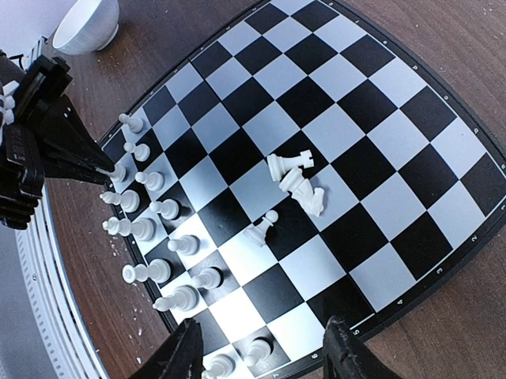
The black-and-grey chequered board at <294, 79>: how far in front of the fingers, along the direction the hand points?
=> The approach-axis offset between the TCP and the black-and-grey chequered board at <294, 79> is 5.7 inches.
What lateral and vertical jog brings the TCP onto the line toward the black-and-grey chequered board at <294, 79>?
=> The planar move that aligns the end effector with the black-and-grey chequered board at <294, 79> is 1.0 inches to the right and 3.4 inches up.
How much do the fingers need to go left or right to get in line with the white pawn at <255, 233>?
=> The side offset from the fingertips to the white pawn at <255, 233> works out to 0.1 inches to the left.
